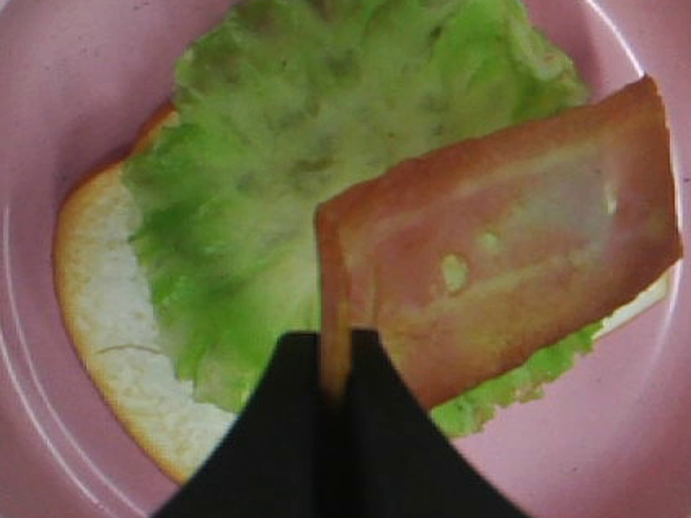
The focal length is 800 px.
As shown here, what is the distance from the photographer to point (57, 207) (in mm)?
194

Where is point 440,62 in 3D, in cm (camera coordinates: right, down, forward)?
(2.2, -4.5, 18.1)

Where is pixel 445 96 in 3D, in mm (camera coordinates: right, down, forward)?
(23, -37, 184)

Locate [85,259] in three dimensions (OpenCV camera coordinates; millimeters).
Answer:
(-59, 0, 182)

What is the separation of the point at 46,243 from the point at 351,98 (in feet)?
0.270

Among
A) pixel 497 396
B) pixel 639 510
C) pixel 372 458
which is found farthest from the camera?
pixel 639 510

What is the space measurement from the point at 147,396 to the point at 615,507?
5.07 inches

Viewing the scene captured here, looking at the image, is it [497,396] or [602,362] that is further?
[602,362]

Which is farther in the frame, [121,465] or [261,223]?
[121,465]

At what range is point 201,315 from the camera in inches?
7.28

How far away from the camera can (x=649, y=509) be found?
0.223m

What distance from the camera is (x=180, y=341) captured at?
185 millimetres

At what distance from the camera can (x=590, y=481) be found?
9.17 inches

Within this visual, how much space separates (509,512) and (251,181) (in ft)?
0.383

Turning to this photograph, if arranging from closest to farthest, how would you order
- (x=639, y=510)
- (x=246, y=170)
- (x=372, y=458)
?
(x=372, y=458) → (x=246, y=170) → (x=639, y=510)

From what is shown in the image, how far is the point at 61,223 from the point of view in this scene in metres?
0.183

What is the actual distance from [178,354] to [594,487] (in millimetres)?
123

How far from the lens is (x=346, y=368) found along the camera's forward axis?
0.343 ft

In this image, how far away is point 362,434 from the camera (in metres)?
0.090

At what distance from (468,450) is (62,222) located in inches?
4.90

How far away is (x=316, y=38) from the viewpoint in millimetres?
175

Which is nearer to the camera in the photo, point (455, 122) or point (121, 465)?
point (455, 122)

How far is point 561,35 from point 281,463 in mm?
156
